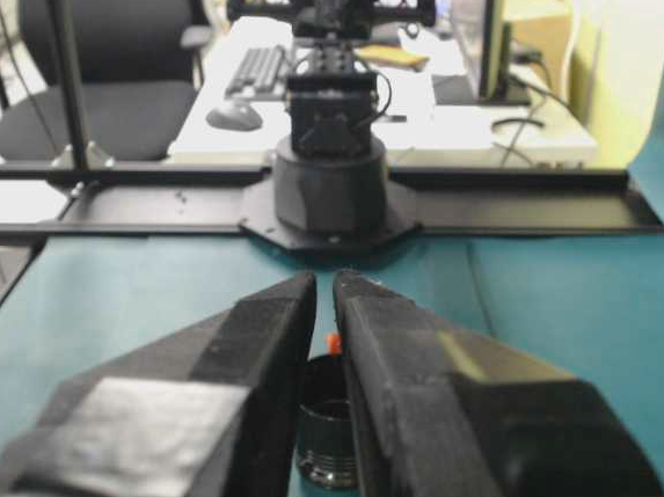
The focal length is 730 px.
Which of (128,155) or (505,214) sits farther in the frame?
(128,155)

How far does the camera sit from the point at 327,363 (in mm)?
527

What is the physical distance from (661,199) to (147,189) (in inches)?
25.20

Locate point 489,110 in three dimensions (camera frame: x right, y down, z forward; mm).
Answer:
(281, -247, 1301)

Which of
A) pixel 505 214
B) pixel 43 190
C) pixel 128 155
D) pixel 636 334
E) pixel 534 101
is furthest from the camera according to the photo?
pixel 128 155

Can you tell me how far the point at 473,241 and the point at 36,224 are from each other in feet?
1.650

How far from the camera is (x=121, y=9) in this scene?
2.006m

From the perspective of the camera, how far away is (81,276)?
2.484 ft

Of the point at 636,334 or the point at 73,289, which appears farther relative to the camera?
the point at 73,289

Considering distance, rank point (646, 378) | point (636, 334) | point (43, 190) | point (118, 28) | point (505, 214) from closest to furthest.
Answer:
1. point (646, 378)
2. point (636, 334)
3. point (505, 214)
4. point (43, 190)
5. point (118, 28)

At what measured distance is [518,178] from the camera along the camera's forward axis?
945 mm

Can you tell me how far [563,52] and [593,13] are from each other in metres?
0.143

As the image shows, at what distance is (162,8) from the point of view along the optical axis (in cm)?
201.6

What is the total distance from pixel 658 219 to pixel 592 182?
0.369 ft

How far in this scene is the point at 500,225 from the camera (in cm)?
84.2

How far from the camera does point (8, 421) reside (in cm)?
55.1

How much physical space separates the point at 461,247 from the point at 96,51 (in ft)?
5.199

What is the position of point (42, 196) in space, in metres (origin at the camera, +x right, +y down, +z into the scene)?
(-0.384, -0.069, 0.974)

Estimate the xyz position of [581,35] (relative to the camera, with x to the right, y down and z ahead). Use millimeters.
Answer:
(704, -606, 2051)

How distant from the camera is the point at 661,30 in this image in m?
1.629

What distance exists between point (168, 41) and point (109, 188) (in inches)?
47.99

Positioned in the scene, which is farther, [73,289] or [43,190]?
[43,190]

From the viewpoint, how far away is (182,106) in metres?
1.948
